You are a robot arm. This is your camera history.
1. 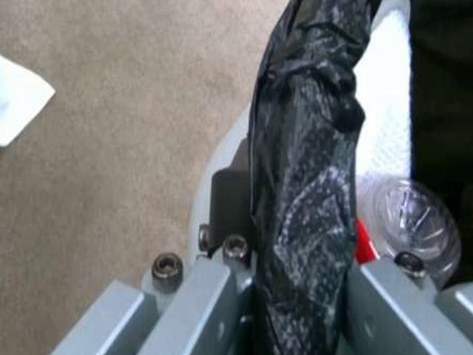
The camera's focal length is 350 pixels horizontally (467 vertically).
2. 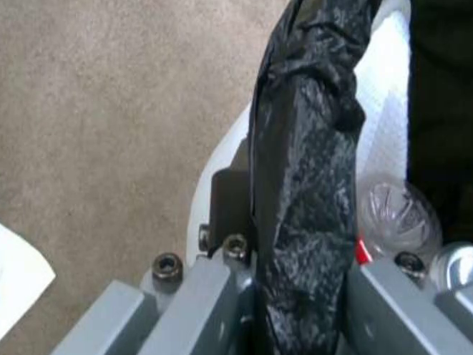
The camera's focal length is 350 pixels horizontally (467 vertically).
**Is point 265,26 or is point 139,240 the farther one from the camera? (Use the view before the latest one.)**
point 265,26

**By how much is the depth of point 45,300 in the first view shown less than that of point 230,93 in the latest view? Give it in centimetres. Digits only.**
16.0

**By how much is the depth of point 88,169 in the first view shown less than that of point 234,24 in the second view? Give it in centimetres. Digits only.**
13.3

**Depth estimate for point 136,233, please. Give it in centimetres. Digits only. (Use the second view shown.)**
46.4

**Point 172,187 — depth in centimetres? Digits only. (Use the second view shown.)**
50.6

